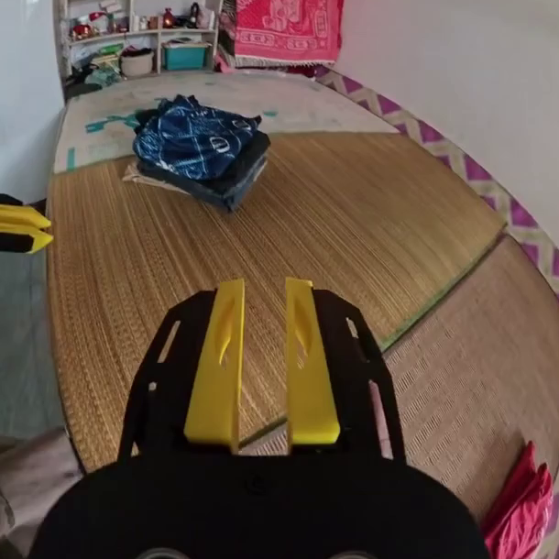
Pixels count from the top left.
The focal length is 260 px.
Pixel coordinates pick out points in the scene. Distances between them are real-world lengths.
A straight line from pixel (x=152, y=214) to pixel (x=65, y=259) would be 260 mm long.
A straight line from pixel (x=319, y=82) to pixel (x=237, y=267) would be 2235 mm long.
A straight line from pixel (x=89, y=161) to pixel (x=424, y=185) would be 1489 mm long.
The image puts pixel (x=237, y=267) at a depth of 603 mm.
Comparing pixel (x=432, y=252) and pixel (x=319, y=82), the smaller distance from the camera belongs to pixel (x=432, y=252).
